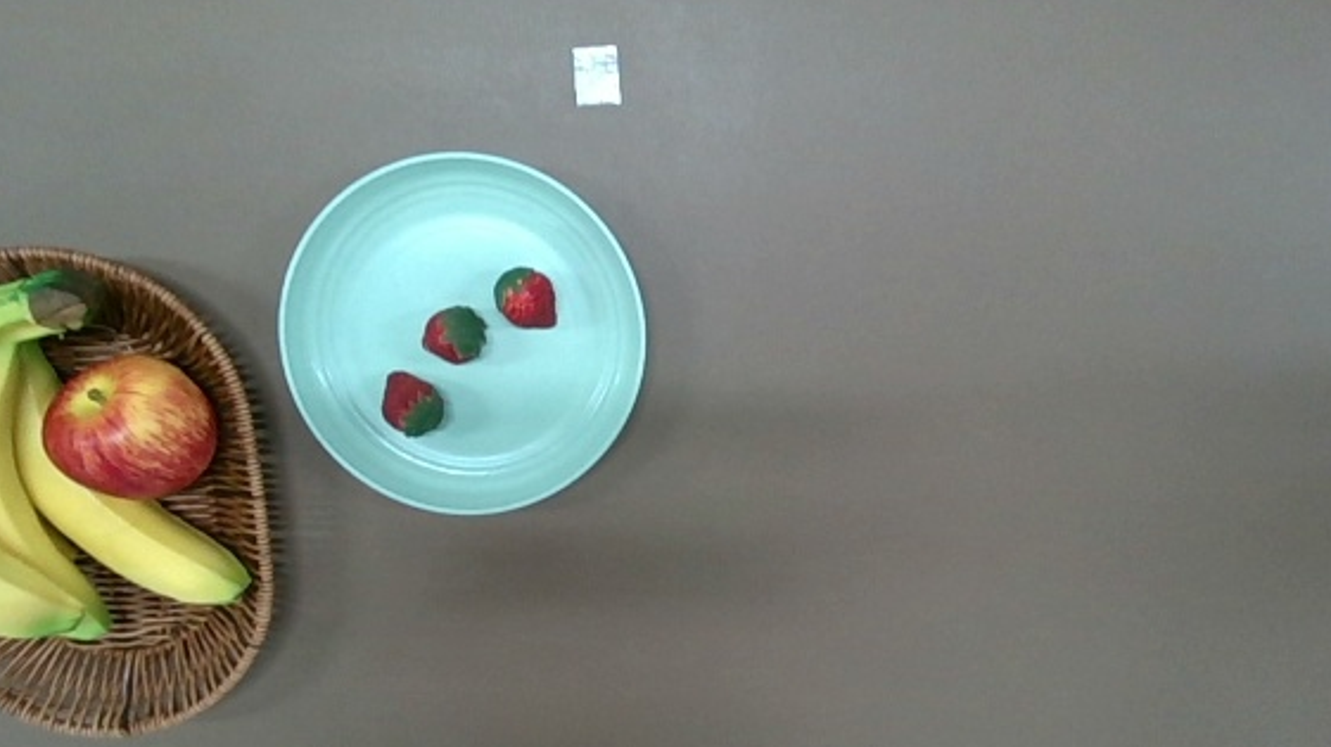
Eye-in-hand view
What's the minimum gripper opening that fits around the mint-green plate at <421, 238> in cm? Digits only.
19.7
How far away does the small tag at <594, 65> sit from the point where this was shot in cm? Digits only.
49.6
